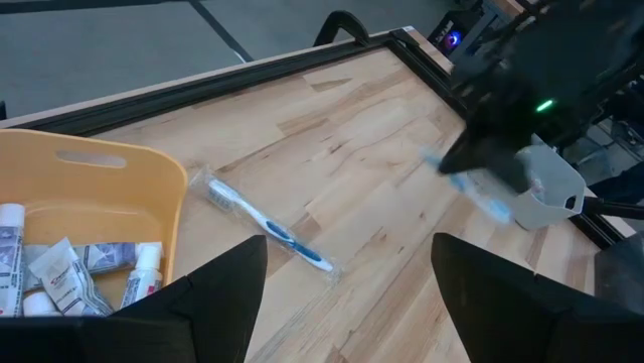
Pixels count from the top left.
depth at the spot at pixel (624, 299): 508 mm
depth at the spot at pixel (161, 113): 387 mm
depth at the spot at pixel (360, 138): 521 mm
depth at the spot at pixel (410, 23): 3032 mm
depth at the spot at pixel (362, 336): 341 mm
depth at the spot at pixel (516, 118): 318 mm
